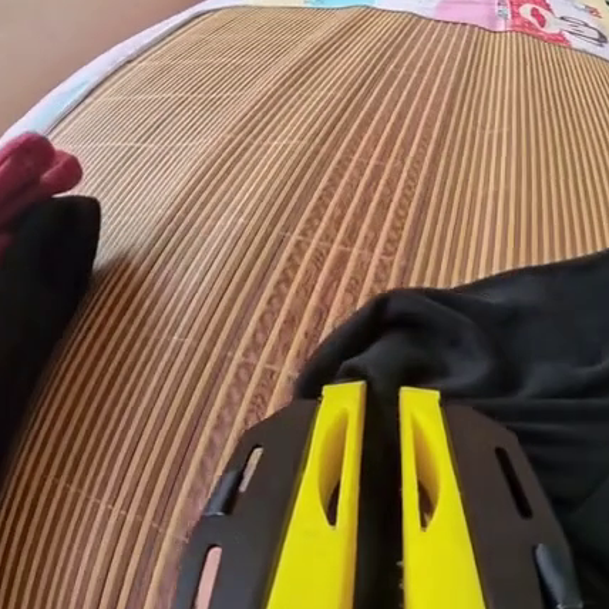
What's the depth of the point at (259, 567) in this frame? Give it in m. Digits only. 0.065
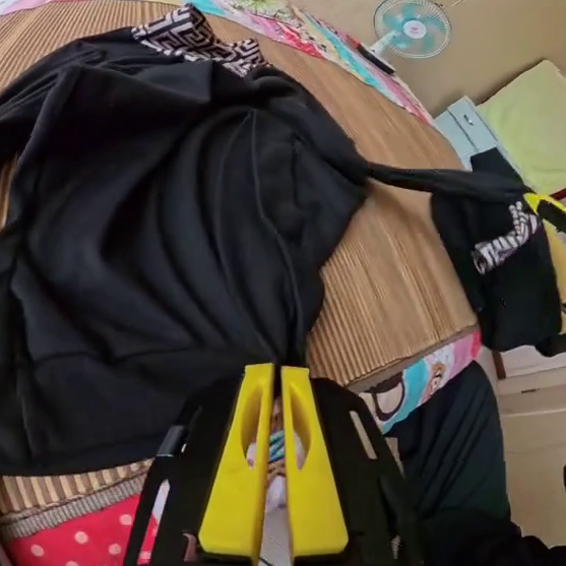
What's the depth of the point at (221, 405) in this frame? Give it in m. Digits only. 0.091
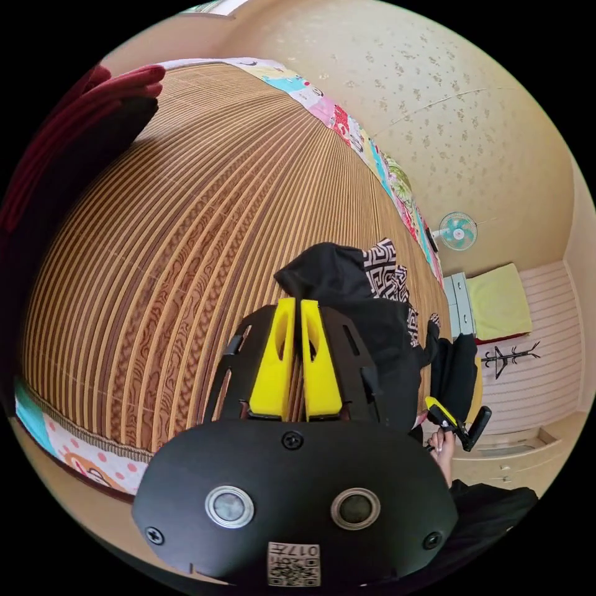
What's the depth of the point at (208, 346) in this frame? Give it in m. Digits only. 0.126
